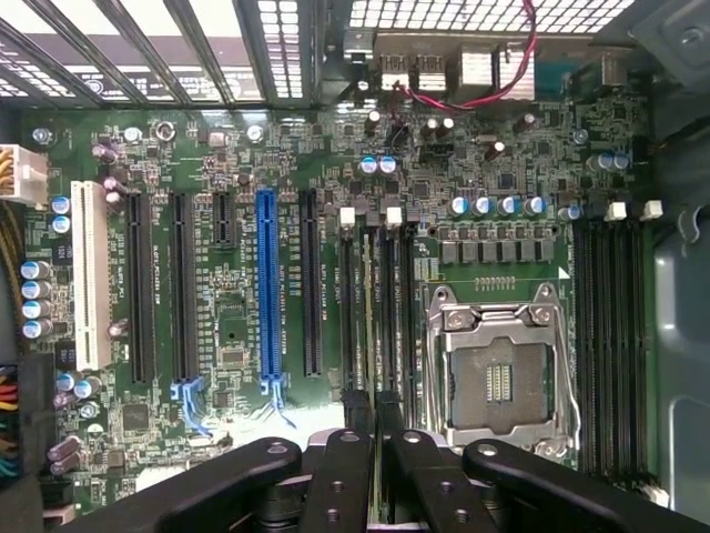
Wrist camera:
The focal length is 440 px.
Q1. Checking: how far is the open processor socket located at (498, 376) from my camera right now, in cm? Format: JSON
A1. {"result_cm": 22.6}

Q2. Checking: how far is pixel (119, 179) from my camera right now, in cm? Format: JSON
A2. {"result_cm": 20.9}

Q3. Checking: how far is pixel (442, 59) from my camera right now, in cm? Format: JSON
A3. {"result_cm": 20.7}

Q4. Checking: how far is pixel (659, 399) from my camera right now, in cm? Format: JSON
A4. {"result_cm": 23.6}

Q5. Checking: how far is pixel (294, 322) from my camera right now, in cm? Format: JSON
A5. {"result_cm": 21.8}

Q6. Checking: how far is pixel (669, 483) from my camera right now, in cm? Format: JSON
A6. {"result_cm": 23.1}

